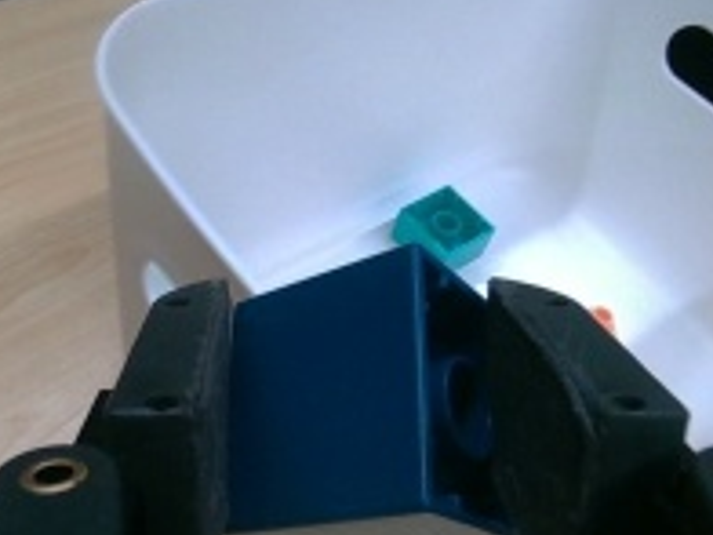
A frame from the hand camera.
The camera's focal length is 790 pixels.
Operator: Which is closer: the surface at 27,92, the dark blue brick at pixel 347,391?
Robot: the dark blue brick at pixel 347,391
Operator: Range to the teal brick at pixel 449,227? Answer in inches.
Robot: 14.1 inches
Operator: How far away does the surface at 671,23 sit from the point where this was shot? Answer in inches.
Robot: 13.4 inches
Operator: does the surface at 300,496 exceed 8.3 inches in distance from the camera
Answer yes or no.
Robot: no
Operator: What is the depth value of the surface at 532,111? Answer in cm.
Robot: 38.6 centimeters
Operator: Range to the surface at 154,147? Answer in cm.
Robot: 24.4 centimeters
